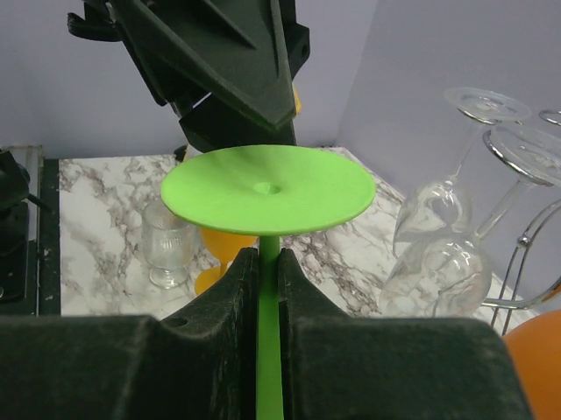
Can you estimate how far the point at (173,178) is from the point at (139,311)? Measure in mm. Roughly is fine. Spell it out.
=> three hundred eighty-six millimetres
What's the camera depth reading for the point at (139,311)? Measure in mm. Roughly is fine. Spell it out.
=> four hundred forty-four millimetres
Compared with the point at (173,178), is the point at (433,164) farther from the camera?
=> yes
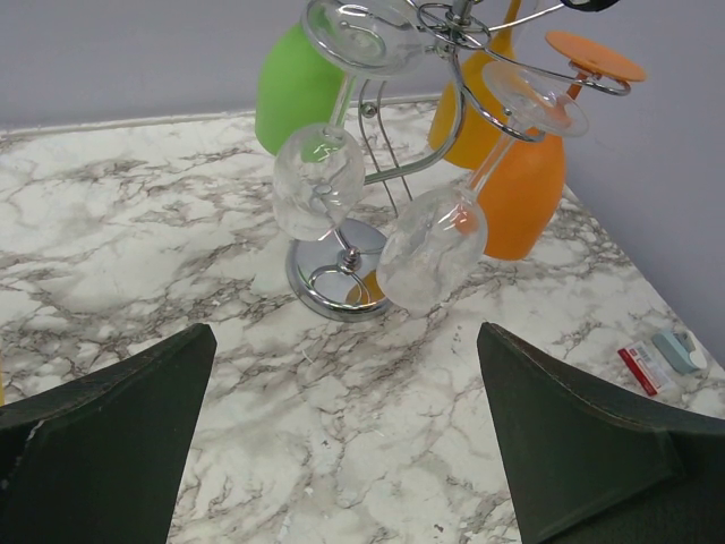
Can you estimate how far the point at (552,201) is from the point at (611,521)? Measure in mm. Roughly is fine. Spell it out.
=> three hundred thirty-eight millimetres
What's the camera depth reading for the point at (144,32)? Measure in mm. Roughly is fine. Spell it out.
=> five hundred forty-one millimetres
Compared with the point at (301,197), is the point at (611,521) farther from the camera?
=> no
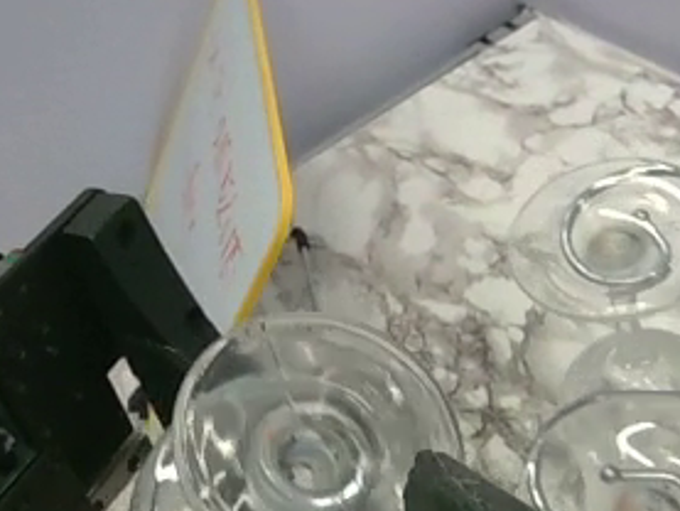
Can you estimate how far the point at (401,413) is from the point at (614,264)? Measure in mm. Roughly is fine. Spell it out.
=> one hundred seventy-nine millimetres
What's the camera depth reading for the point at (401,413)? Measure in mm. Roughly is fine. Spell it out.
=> one hundred eighty-seven millimetres
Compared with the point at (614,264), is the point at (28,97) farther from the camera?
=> yes
